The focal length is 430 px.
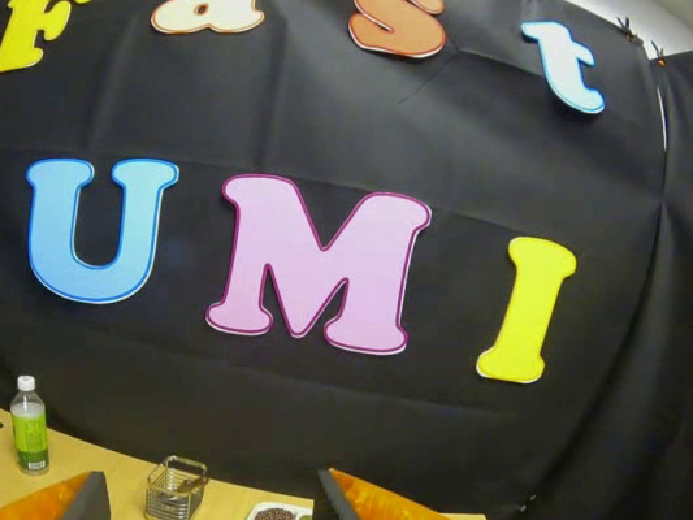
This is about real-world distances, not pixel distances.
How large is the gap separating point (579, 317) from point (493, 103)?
1.584 feet

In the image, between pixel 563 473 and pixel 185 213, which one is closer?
pixel 185 213

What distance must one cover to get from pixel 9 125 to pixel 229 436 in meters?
0.89

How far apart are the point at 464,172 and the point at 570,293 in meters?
0.33

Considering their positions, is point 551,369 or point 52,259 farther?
point 551,369

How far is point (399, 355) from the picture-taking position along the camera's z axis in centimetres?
72.6

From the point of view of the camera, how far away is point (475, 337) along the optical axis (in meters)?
0.74

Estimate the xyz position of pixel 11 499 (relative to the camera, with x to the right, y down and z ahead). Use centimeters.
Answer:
(-49.4, 42.7, 40.2)

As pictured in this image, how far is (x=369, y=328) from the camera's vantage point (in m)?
0.72

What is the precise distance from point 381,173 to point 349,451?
571 mm

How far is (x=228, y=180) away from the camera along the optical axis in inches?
27.74

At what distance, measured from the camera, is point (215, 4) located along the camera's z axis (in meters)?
0.70

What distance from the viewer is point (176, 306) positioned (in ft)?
2.29

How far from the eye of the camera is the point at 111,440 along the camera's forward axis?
0.69 metres

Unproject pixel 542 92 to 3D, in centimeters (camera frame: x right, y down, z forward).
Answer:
(42.6, -39.0, 74.1)

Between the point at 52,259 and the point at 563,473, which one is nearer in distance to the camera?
the point at 52,259

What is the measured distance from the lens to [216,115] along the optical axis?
70.5 centimetres

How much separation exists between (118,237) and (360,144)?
47.1 centimetres

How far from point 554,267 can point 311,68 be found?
1.971 feet

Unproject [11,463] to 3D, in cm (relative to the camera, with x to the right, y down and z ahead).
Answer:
(-57.4, 41.4, 49.7)

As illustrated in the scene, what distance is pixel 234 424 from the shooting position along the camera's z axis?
2.315ft
